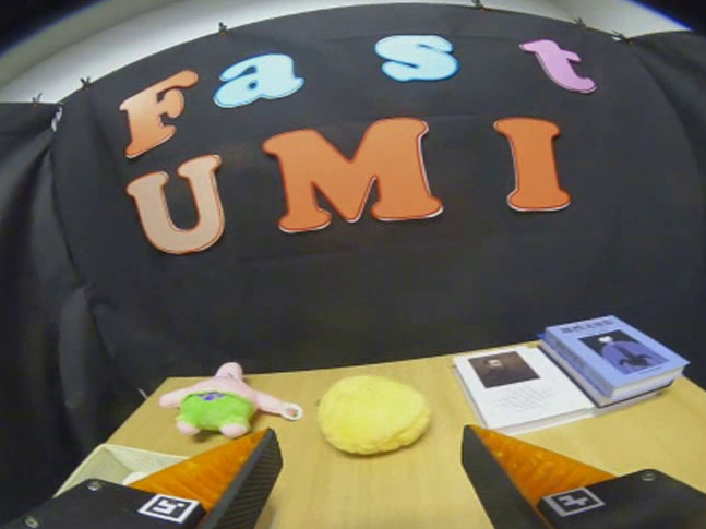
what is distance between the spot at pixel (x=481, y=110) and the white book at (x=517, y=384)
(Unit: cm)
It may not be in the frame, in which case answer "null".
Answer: roughly 61.7cm
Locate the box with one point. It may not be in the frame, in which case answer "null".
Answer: (x=109, y=464)
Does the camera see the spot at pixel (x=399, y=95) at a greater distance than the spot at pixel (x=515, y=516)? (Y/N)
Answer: Y
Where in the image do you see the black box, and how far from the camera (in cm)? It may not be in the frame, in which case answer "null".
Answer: null
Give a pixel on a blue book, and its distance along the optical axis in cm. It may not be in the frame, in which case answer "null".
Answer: (x=613, y=356), 46.9cm
